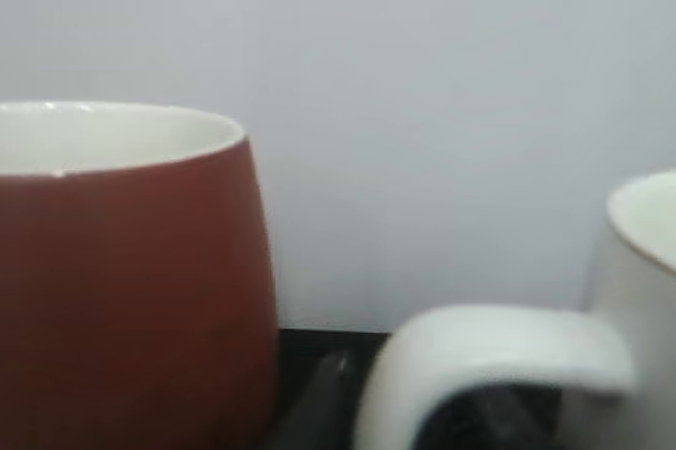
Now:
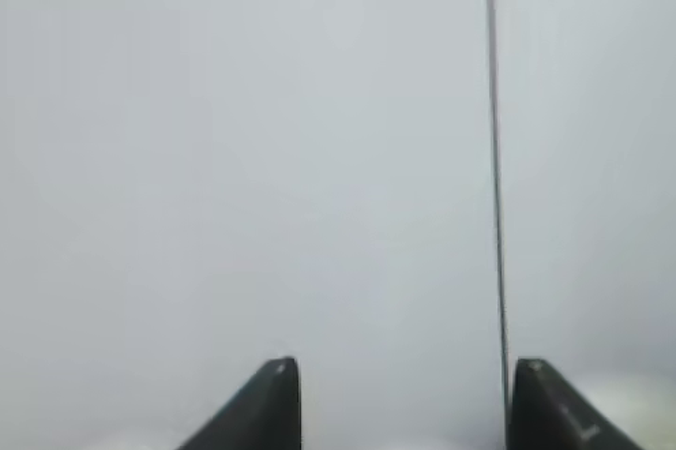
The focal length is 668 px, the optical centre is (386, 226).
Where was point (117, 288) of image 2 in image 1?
out of view
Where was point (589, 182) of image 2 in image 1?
out of view
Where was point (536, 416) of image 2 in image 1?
on the gripper
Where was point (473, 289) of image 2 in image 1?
out of view
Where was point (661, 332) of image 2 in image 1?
out of view
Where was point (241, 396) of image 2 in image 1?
on the gripper
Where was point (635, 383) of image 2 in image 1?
out of view
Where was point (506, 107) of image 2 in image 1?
out of view
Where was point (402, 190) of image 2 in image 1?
out of view
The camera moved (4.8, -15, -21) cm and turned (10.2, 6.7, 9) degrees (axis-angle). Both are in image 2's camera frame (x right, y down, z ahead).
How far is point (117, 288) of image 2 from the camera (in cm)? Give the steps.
In image 1: out of view, so can't triangulate
Estimated depth ≈ 42.2 cm
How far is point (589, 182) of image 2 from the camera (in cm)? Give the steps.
In image 1: out of view, so can't triangulate
Estimated depth ≈ 45.5 cm
